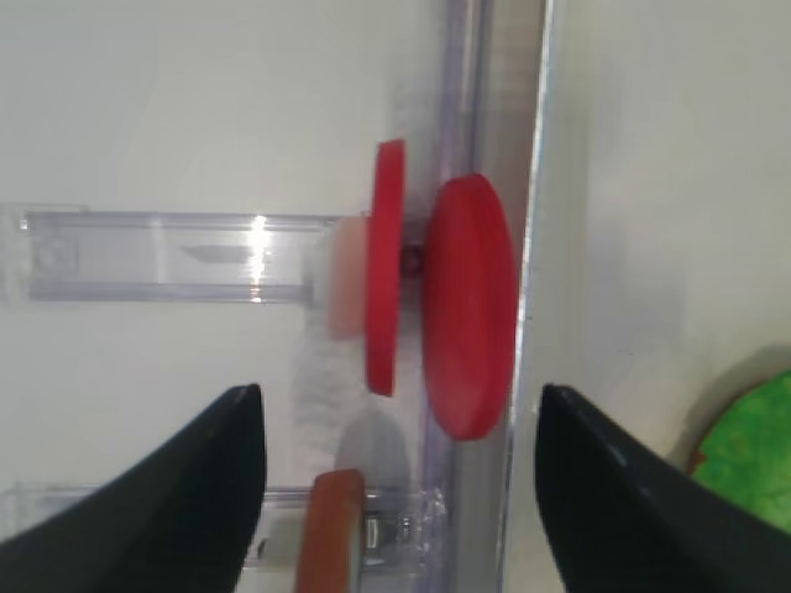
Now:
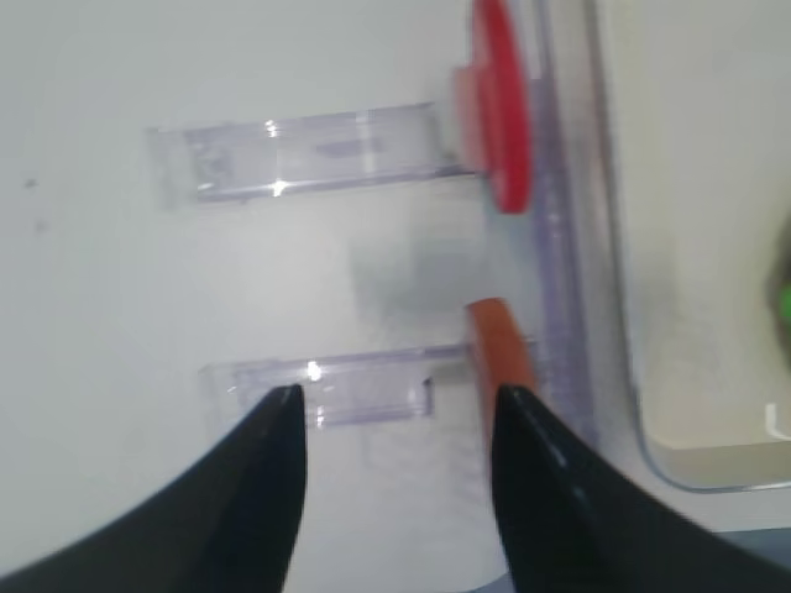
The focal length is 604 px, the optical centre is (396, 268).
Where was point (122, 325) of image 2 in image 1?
out of view
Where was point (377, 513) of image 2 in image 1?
out of view
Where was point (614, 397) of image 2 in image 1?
[477, 564]
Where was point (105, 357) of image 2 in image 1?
out of view
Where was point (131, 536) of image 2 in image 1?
on the gripper
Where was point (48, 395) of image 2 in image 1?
out of view
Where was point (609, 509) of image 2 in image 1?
on the gripper
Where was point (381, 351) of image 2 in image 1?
hidden
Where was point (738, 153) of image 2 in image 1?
[638, 316]
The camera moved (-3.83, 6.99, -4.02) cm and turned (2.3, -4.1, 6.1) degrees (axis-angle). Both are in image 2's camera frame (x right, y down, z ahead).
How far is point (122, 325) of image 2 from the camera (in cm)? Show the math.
In image 1: out of view, so can't triangulate
Depth ≈ 29.7 cm
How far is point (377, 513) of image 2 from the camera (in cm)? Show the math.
In image 1: out of view, so can't triangulate
Depth ≈ 30.3 cm
